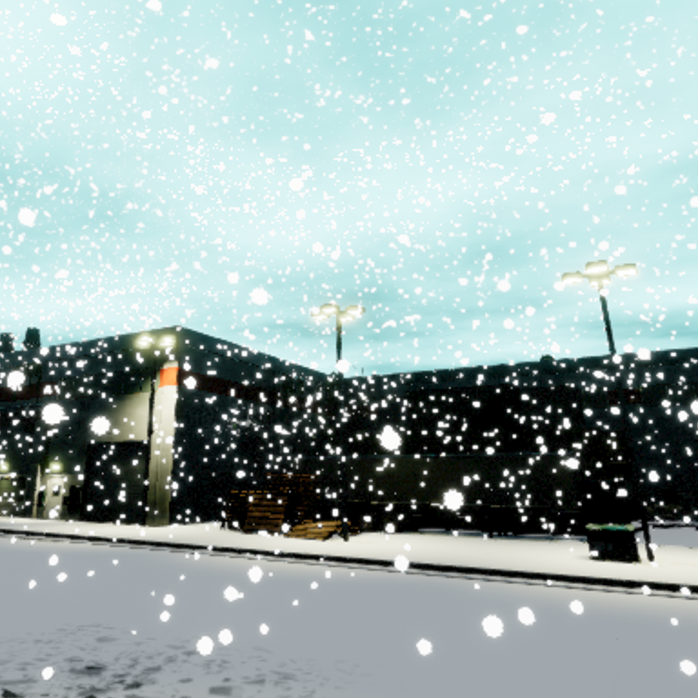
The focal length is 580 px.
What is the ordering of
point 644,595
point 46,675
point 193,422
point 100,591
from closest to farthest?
point 46,675, point 100,591, point 644,595, point 193,422

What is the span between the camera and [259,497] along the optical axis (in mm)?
28540

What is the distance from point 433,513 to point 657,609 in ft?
49.3

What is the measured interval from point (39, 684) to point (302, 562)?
42.4 feet

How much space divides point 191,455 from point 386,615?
22.6 m

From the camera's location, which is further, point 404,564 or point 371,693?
point 371,693

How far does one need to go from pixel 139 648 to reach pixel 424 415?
29.3 meters

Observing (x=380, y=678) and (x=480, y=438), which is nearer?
(x=380, y=678)

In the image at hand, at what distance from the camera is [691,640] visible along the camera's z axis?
12245 mm

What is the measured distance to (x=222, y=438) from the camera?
120 ft

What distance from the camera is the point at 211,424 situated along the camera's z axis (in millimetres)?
35606

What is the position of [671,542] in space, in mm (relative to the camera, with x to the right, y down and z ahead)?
(14655, 8820, 30939)

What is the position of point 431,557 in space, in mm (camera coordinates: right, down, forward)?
(2538, 6854, 20976)

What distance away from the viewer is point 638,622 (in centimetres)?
1356

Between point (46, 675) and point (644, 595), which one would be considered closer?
point (46, 675)

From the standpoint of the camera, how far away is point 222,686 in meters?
8.45

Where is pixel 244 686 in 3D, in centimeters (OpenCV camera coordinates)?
(-152, 463, 850)

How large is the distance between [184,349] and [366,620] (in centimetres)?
2368

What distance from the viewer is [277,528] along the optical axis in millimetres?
27111

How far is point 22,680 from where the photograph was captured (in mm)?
8199

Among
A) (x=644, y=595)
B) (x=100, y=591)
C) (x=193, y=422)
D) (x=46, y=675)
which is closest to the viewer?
(x=46, y=675)

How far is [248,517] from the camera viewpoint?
28.0 m

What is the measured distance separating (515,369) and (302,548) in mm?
28976
